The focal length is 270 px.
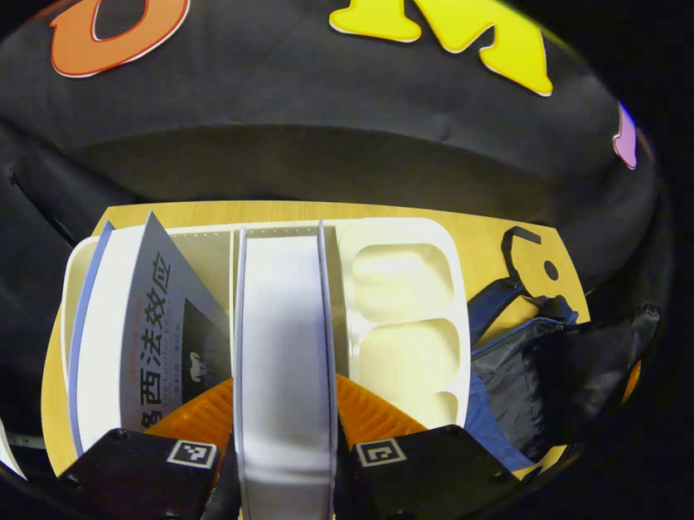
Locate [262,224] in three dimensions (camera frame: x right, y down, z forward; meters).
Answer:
(-0.059, -0.029, 0.177)

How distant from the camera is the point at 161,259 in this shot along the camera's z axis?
0.380ft

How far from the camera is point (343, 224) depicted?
19.6 cm

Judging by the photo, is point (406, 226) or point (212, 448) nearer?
point (212, 448)

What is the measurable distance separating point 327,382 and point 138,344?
85 mm

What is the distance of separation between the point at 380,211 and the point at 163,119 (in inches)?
15.49

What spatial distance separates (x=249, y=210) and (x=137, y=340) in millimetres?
376

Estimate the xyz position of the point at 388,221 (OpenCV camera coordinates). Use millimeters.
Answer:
(33, -34, 202)

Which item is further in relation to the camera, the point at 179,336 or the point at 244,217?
the point at 244,217

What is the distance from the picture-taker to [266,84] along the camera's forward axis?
24.8 cm

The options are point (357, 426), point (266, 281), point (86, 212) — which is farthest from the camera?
point (86, 212)

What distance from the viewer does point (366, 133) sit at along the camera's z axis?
12.78 inches

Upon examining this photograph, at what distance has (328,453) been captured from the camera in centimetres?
7.5

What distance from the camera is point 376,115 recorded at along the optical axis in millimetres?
303

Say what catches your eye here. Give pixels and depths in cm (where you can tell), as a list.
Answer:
- dark blue schoolbag (533, 372)
- thick white book (283, 356): 9.7 cm
- cream bookshelf (418, 239): 20.4 cm
- grey cover (144, 323): 9.0 cm
- buckle (512, 256)

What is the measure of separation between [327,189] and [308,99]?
0.582ft

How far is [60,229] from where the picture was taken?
0.36 metres

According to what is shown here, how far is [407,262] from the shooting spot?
213mm
